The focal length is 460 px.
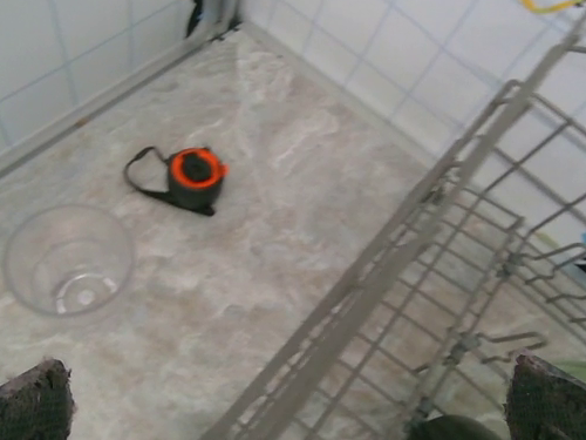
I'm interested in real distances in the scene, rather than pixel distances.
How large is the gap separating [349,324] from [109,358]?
26.4cm

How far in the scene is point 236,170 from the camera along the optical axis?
0.481m

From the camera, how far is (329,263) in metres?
0.456

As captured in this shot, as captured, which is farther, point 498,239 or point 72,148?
point 498,239

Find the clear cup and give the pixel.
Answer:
[69, 259]

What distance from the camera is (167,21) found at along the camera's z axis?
554 millimetres

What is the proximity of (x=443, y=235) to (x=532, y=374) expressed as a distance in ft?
1.425

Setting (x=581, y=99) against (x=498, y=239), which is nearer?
(x=581, y=99)

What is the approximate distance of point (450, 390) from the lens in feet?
1.386

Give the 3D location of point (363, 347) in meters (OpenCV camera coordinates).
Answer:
(0.065, 0.117, 0.422)

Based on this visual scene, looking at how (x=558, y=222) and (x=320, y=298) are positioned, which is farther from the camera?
(x=558, y=222)

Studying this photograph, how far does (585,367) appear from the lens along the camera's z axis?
0.340m

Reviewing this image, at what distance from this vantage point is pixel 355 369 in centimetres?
41.0

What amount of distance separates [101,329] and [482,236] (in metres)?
0.404

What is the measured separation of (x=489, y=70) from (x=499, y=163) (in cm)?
11.3

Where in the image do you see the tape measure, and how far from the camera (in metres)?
(196, 171), 0.424 metres

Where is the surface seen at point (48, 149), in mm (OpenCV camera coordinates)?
(-237, -68, 439)

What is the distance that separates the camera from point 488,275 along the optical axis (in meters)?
0.493

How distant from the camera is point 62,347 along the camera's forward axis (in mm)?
358
